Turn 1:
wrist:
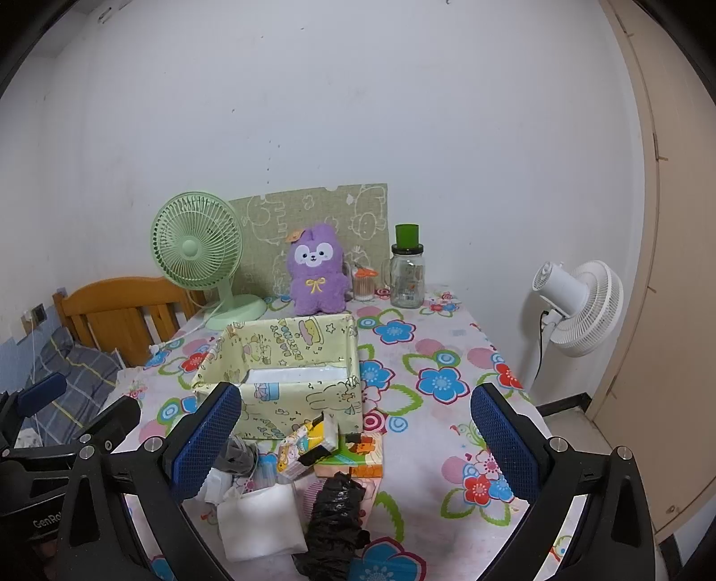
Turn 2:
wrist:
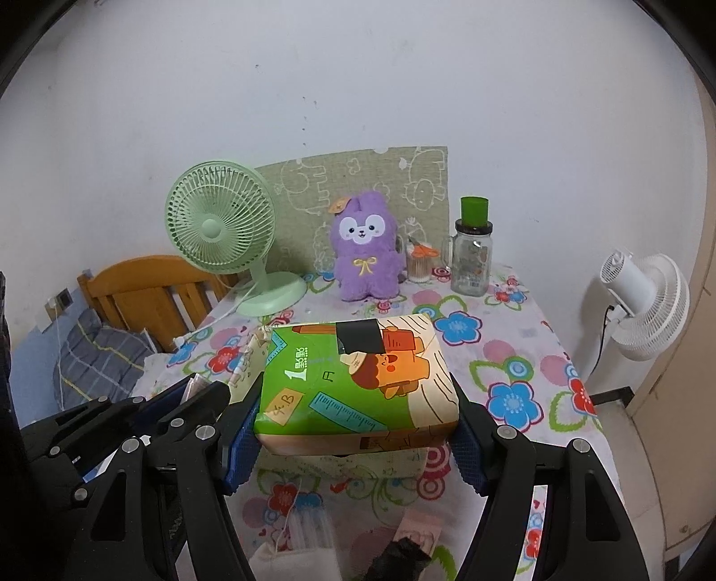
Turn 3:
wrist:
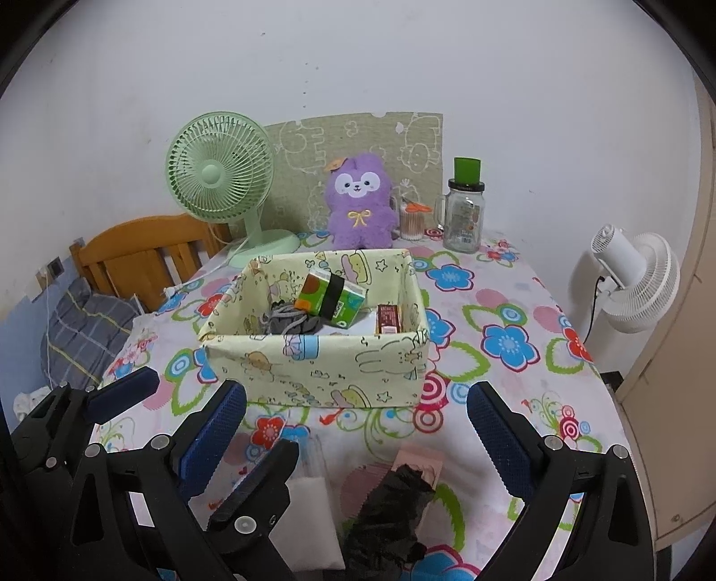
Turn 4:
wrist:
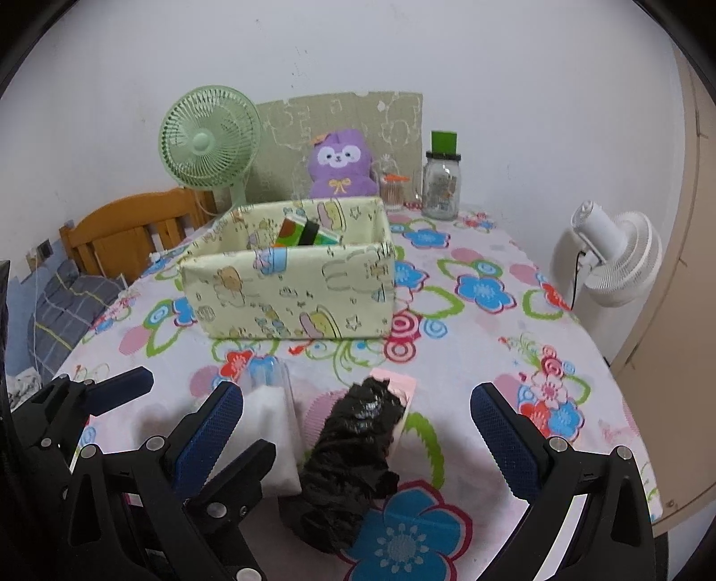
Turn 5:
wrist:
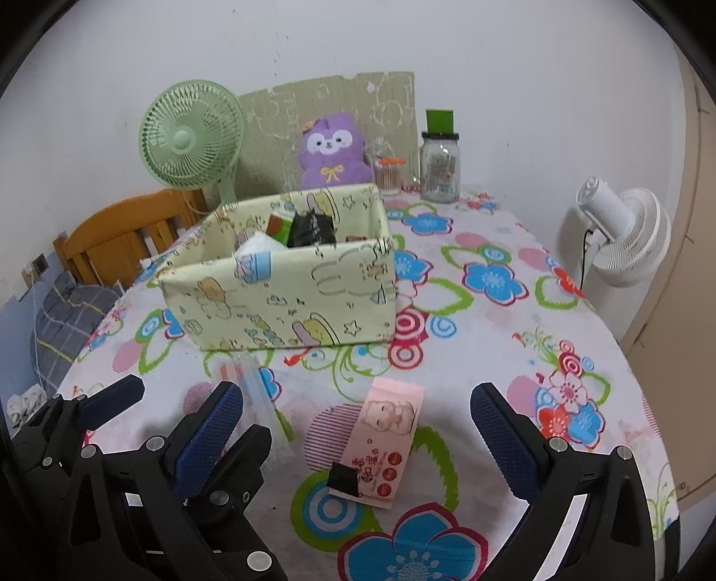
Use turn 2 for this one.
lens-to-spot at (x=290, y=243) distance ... 65.6 cm
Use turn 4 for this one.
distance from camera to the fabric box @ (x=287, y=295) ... 22.6 cm
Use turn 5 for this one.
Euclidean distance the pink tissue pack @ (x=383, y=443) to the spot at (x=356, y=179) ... 46.2 cm
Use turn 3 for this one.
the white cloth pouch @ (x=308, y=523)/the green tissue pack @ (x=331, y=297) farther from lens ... The green tissue pack
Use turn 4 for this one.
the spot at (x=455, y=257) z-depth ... 39.6 cm
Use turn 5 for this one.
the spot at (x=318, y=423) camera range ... 18.4 cm
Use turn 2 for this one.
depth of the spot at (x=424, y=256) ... 51.1 cm
